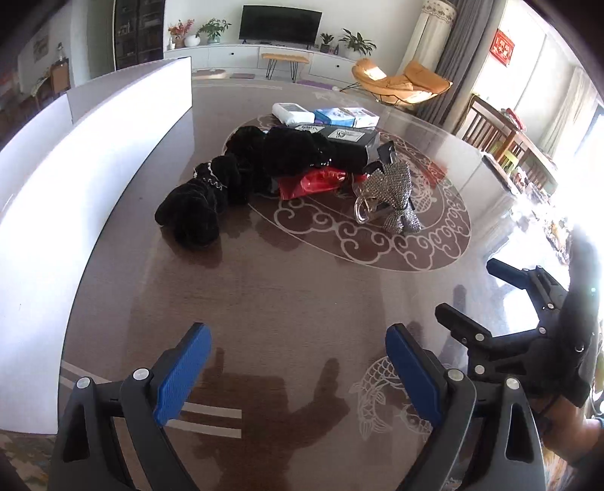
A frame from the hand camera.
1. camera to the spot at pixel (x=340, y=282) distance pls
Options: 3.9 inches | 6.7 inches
6.7 inches
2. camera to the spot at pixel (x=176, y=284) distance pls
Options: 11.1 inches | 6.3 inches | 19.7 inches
6.3 inches
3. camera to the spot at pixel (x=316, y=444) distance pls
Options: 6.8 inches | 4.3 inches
4.3 inches
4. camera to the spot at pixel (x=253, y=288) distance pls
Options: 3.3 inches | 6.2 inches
6.2 inches
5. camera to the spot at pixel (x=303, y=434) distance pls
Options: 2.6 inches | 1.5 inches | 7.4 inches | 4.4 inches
4.4 inches
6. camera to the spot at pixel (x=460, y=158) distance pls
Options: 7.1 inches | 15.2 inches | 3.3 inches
15.2 inches
